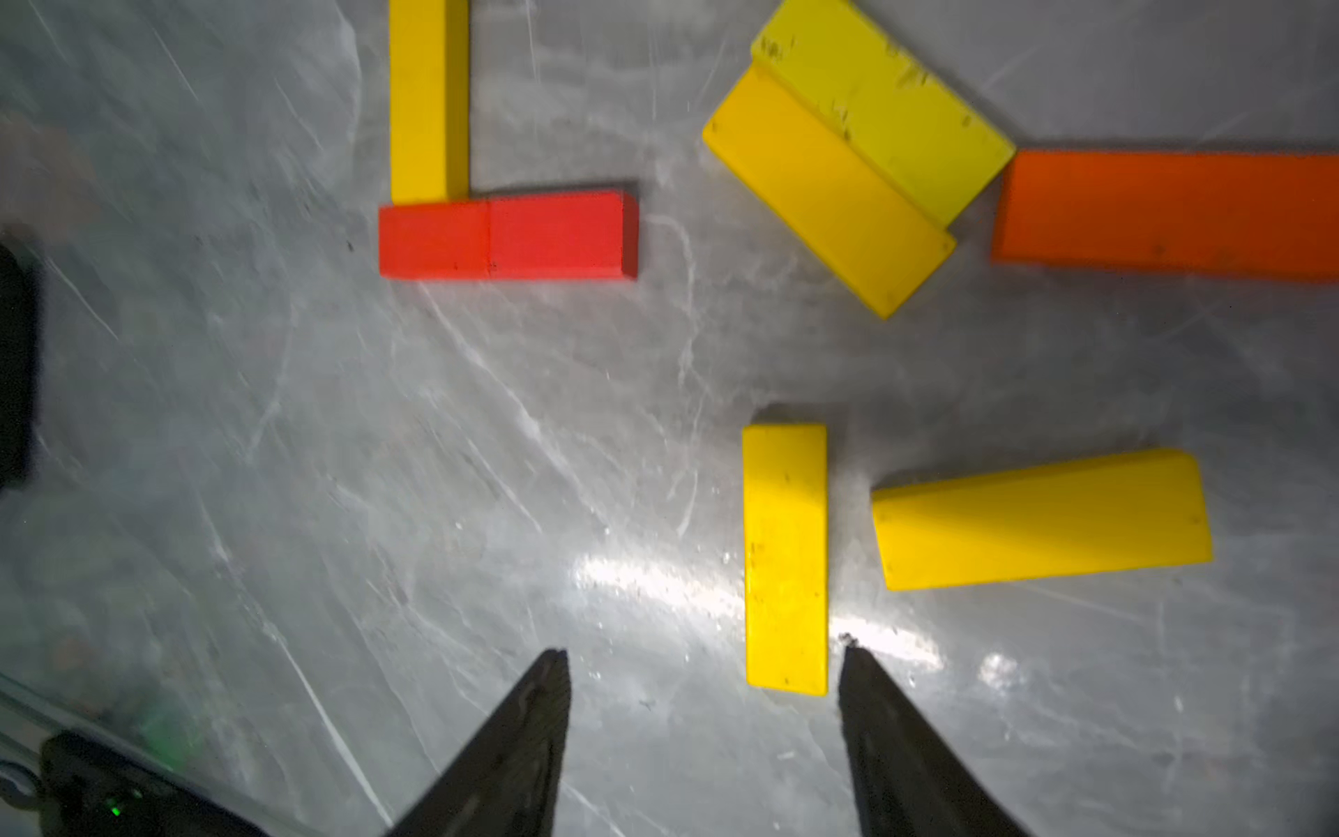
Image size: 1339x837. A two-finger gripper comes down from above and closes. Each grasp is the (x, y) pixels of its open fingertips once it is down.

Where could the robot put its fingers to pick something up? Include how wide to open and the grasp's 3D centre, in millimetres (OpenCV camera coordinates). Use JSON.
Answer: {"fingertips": [[1000, 435], [1031, 599]], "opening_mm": 52, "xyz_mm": [110, 33, 156]}

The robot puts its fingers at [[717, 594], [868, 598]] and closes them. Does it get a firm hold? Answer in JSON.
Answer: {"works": true}

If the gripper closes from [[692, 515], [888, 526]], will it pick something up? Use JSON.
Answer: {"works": false, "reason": "blocked"}

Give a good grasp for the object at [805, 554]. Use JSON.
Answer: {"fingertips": [[727, 544], [852, 556]]}

